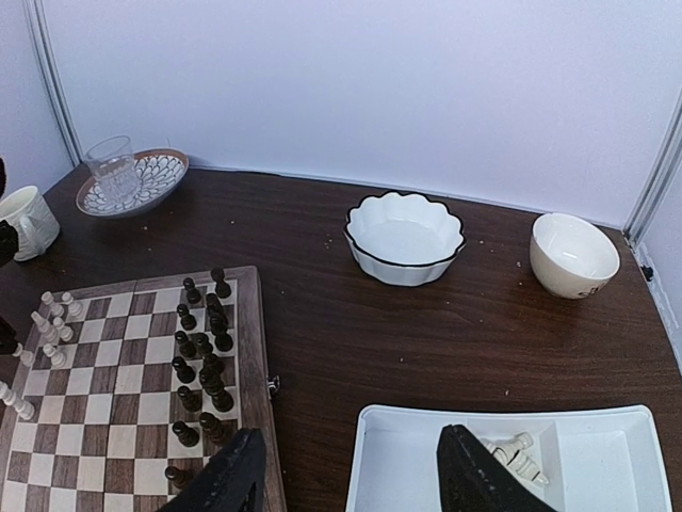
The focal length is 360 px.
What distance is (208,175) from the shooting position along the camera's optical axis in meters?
0.589

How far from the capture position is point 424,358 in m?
0.331

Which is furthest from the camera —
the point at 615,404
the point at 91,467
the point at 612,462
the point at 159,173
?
the point at 159,173

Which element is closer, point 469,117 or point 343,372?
point 343,372

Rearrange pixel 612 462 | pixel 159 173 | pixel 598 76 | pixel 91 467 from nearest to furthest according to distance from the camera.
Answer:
pixel 91 467 < pixel 612 462 < pixel 598 76 < pixel 159 173

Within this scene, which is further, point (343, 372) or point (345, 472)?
point (343, 372)

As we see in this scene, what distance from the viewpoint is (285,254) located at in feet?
1.443

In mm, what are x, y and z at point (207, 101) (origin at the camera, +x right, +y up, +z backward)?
(-239, 259, -553)

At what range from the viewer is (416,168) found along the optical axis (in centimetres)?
56.1

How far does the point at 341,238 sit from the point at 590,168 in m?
0.417

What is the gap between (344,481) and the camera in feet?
0.801

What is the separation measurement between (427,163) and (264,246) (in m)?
0.285

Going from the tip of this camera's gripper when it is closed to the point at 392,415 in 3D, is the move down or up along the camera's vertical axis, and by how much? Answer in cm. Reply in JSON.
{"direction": "down", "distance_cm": 6.8}

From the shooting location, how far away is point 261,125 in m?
0.566

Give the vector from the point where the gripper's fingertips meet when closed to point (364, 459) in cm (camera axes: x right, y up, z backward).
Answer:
(1.3, -10.9, -16.4)

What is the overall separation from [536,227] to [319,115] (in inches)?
14.08

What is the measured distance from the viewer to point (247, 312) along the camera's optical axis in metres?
0.341

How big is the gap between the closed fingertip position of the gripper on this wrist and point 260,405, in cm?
20.2

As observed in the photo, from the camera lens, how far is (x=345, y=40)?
17.75 inches

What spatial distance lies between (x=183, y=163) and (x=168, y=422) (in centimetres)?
44.0

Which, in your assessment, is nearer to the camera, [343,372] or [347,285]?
[343,372]

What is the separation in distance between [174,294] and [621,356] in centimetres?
50.2

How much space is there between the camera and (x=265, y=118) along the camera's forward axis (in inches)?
21.95

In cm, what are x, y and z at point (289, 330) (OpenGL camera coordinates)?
(-5.7, -7.7, -35.5)

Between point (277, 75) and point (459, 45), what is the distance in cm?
27.3

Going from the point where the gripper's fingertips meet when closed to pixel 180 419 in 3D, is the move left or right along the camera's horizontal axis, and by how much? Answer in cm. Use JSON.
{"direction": "left", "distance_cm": 13.6}

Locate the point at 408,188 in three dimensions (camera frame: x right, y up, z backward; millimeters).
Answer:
(101, 105, -575)
